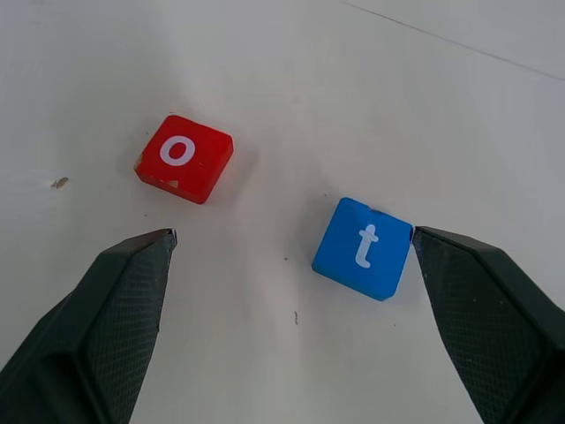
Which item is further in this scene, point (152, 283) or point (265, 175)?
point (265, 175)

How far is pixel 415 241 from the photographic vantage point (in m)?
0.10

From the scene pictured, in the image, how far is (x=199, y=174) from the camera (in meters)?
0.14

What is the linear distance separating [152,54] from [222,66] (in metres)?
0.04

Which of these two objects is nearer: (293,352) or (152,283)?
(152,283)

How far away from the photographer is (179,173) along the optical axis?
0.14 metres

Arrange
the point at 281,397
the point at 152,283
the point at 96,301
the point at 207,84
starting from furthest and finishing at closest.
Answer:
the point at 207,84 > the point at 281,397 > the point at 152,283 > the point at 96,301

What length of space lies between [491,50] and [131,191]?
0.21m

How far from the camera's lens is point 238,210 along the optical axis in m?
0.15

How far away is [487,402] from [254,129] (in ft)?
0.45

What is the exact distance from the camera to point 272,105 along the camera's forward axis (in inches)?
6.89

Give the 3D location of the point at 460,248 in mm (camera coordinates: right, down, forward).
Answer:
(42, 8, 79)

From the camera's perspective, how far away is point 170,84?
0.590 ft

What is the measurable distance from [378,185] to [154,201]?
0.10 m

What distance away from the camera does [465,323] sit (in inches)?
2.96

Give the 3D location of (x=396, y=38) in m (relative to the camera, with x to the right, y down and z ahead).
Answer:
(0.069, -0.100, 0.199)

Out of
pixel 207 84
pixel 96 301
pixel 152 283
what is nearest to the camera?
pixel 96 301

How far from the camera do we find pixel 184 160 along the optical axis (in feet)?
0.48

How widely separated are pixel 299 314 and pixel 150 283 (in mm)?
68

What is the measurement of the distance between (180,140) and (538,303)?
135 millimetres

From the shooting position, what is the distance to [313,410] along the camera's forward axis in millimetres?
119

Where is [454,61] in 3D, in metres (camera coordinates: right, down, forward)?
(0.099, -0.084, 0.193)

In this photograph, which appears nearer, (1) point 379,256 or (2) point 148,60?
(1) point 379,256
